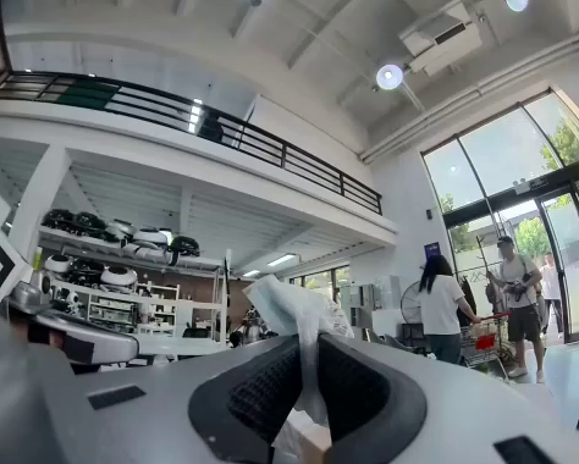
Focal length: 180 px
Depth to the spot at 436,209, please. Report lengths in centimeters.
306.2 cm
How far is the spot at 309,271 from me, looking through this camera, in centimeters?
615.8 cm
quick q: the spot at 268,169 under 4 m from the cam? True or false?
true
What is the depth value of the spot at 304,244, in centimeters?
465.6 cm
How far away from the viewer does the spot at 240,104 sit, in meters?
3.663 m
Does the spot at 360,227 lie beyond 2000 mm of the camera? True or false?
true
